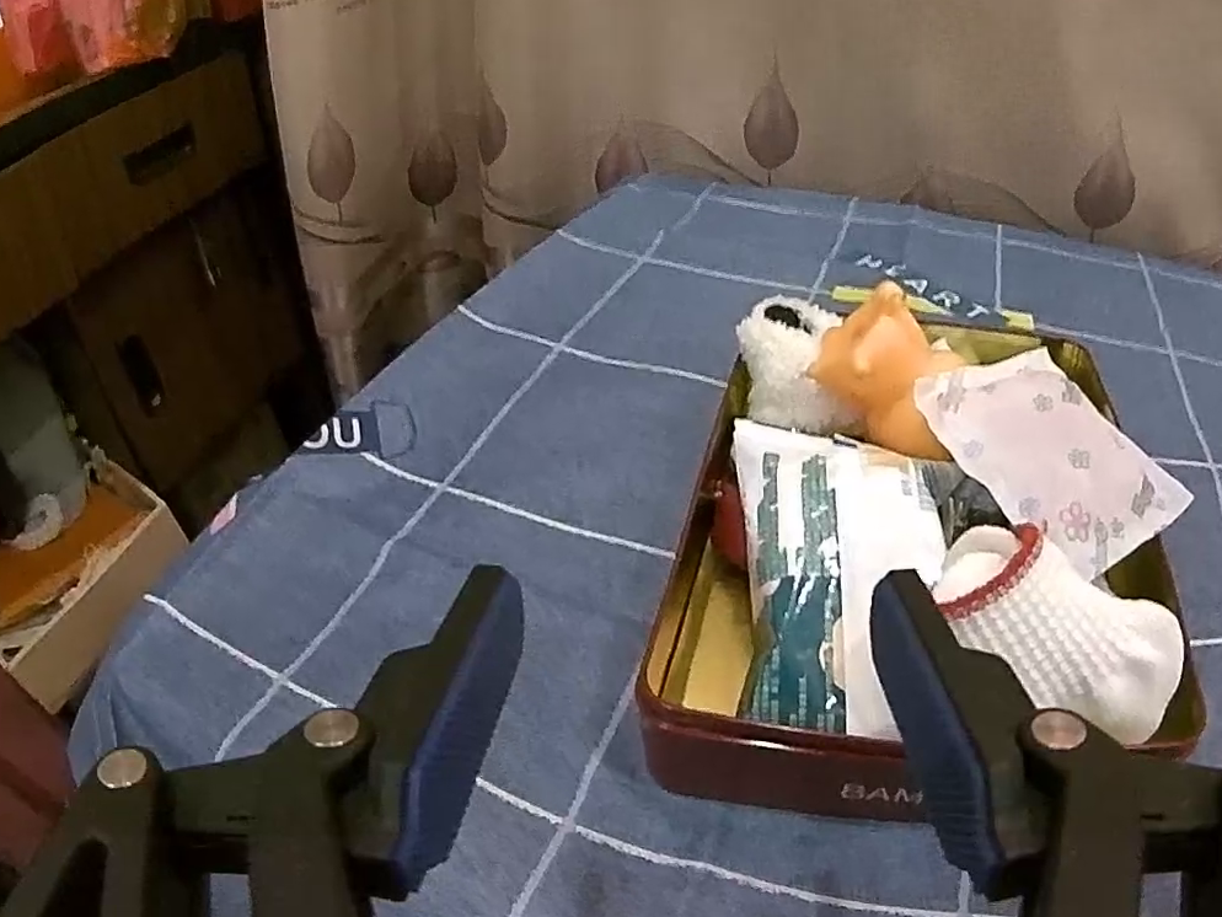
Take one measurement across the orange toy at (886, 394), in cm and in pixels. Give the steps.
True size: about 4.2 cm
Endpoints: (859, 420), (936, 349)
Apparent size = sqrt((936 - 859)^2 + (420 - 349)^2) = 105 px
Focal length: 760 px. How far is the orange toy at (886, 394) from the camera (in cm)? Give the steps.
Depth = focal length * true size / apparent size = 760 * 4.2 / 105 = 30.4 cm
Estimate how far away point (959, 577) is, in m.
0.199
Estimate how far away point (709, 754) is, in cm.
19.8
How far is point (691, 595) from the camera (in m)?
0.276
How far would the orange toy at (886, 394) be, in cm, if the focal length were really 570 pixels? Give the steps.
Depth = focal length * true size / apparent size = 570 * 4.2 / 105 = 22.8 cm
